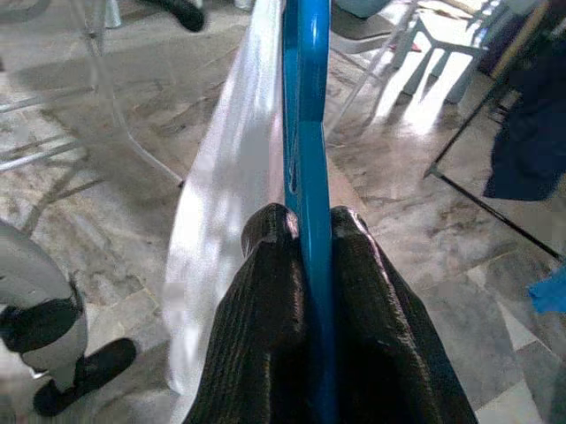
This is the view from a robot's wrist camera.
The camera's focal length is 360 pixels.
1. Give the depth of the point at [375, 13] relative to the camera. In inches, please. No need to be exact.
45 inches
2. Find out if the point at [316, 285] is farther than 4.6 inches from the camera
no
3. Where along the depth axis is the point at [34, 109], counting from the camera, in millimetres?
1127 millimetres
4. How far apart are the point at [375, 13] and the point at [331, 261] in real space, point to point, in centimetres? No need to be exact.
127 centimetres
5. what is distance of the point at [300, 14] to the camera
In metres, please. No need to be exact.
0.08 metres
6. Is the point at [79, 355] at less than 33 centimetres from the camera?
no
